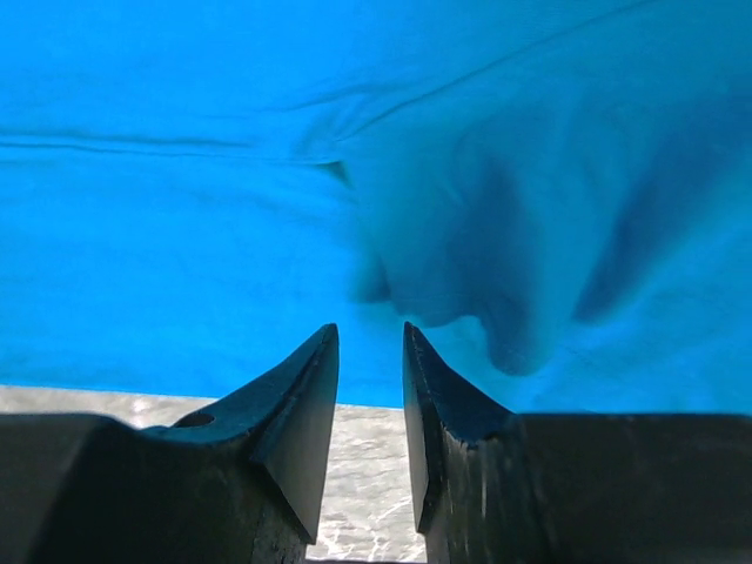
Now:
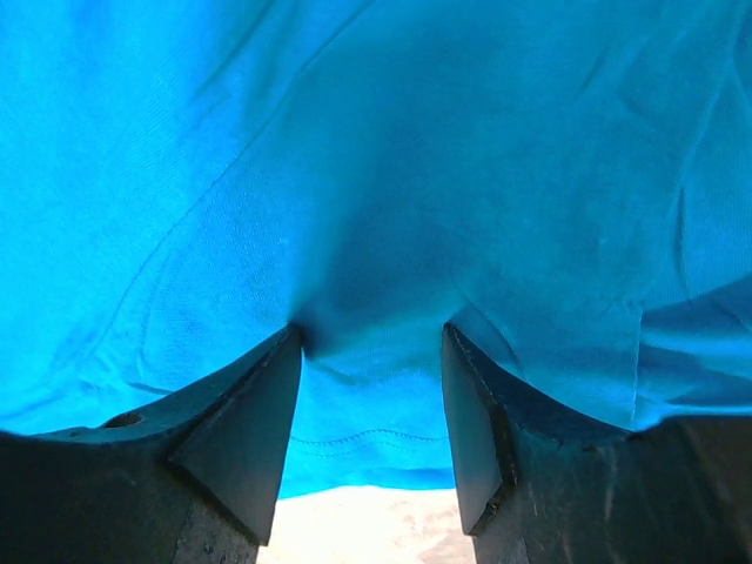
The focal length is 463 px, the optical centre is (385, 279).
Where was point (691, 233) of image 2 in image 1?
out of view
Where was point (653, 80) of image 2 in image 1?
out of view
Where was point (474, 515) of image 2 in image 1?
on the gripper
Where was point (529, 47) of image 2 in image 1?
out of view
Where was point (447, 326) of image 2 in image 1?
moved
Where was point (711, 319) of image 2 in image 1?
out of view
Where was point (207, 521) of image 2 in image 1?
on the gripper
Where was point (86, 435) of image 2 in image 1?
on the gripper
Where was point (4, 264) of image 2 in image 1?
out of view
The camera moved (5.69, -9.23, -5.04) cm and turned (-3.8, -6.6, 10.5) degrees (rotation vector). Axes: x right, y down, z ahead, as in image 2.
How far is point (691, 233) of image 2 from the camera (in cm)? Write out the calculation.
Match in image 1: out of view, so can't triangulate
Estimated depth ≈ 11.9 cm
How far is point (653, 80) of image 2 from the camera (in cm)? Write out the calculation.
Match in image 1: out of view, so can't triangulate
Estimated depth ≈ 9.9 cm
